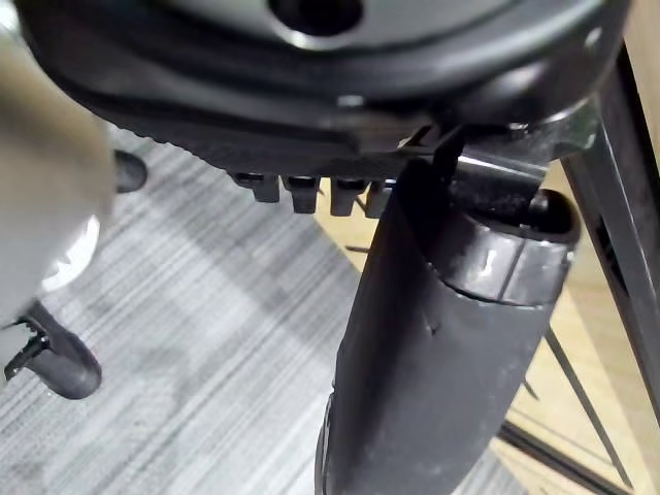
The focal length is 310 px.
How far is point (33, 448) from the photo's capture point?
0.530m

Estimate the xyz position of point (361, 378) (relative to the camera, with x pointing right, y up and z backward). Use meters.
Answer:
(0.004, -0.024, -0.063)

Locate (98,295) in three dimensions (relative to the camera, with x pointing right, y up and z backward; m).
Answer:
(-0.439, -0.057, -0.555)

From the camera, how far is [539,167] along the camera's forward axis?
0.159 feet

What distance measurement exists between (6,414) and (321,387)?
22.95 inches

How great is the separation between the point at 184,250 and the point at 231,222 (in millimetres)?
106

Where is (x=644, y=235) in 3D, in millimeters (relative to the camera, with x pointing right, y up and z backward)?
(152, 14, -153)

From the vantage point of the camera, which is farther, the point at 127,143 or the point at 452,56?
the point at 127,143

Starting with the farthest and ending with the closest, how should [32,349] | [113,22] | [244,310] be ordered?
[244,310] → [32,349] → [113,22]

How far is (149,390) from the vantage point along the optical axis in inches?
23.63

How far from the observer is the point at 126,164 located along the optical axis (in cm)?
54.7

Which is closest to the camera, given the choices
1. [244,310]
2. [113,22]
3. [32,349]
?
[113,22]

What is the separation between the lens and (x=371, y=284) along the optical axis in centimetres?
6.2

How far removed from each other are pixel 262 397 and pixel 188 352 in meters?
0.195

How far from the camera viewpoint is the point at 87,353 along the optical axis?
55.1 centimetres

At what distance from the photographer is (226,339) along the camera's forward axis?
0.656 m

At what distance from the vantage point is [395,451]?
0.202 feet

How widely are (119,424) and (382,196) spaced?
722mm

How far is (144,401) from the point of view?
0.599 meters

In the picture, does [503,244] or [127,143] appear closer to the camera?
[503,244]

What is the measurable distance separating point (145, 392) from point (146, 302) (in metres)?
0.175

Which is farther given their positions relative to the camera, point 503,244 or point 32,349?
point 32,349

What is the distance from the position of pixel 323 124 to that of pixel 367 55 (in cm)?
1.2
